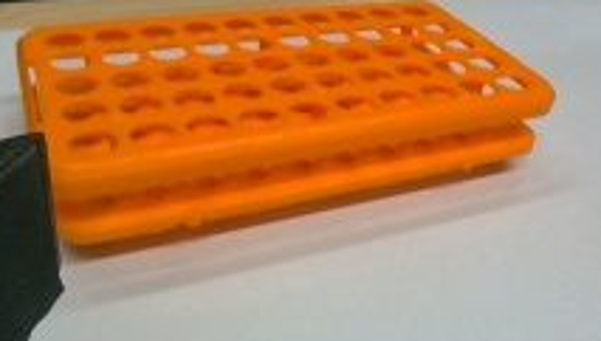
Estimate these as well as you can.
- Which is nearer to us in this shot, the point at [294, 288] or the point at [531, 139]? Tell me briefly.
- The point at [294, 288], by the look of it.
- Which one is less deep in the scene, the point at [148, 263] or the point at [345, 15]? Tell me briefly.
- The point at [148, 263] is in front.
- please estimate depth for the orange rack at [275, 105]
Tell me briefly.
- Around 265 mm.
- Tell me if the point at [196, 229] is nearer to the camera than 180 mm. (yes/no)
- No.
